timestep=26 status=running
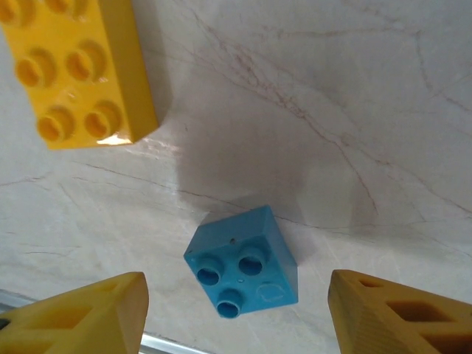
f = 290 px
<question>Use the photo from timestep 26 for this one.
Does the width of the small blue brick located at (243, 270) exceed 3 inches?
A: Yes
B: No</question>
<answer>B</answer>
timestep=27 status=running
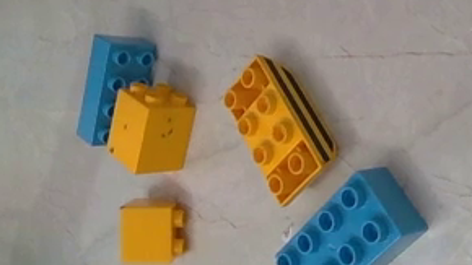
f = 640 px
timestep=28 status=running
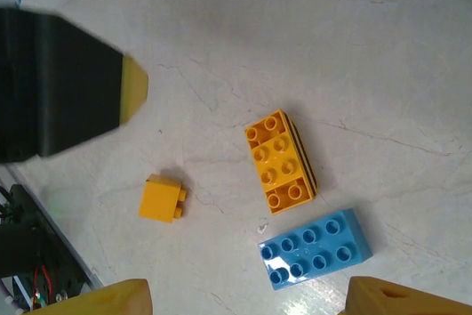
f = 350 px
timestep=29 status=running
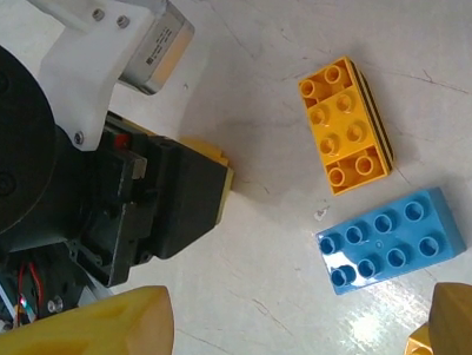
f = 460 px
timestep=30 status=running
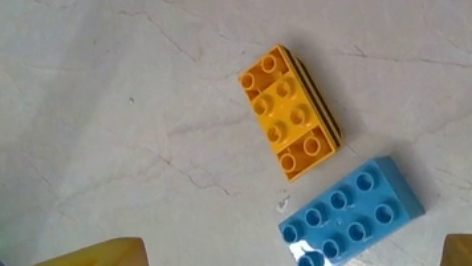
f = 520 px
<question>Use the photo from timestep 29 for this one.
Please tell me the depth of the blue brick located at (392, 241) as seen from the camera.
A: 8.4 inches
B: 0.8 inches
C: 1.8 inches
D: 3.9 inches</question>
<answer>A</answer>
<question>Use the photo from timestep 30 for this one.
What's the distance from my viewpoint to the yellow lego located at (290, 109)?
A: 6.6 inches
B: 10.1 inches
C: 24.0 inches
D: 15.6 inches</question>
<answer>B</answer>
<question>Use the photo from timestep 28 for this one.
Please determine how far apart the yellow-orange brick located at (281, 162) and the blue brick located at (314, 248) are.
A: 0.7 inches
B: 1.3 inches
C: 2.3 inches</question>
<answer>C</answer>
